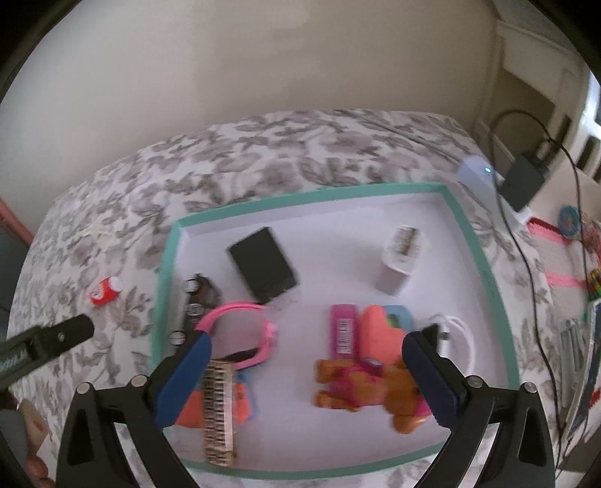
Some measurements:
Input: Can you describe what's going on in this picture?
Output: A gripper with black and blue-grey fingers reaches over a white tray with a green rim, which holds an assortment of small items, including a soft toy and a black block. The tray sits on a table covered with a grey floral cloth, with a plain pale wall behind it and a black cable running down the right side.
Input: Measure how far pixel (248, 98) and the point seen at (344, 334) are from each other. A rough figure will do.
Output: 18 inches
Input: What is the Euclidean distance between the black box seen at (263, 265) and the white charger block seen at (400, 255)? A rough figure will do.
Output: 4 inches
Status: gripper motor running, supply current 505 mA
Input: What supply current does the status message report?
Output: 505 mA
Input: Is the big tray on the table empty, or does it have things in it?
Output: It has things in it
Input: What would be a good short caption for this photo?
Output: Gripper over a tray of assorted items
